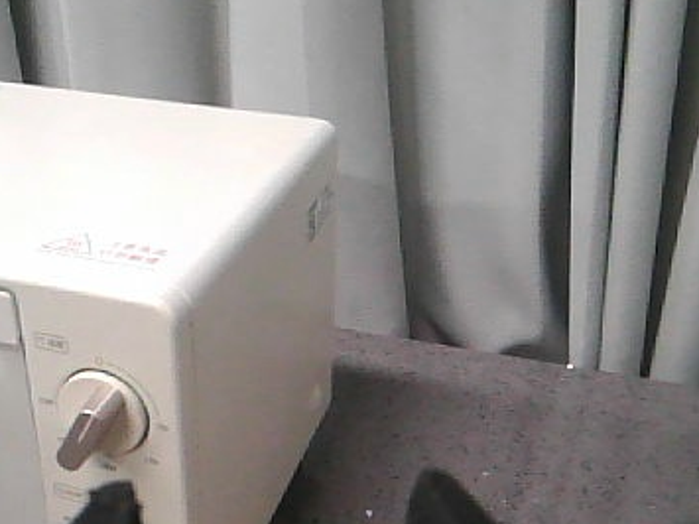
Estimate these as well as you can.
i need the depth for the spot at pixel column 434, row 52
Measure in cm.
65.9 cm
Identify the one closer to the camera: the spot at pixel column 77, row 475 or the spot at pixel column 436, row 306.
The spot at pixel column 77, row 475
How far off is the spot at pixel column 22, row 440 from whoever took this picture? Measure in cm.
37.6 cm
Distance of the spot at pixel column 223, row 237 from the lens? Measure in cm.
37.0 cm
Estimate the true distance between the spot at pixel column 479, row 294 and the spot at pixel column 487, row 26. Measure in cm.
19.3 cm
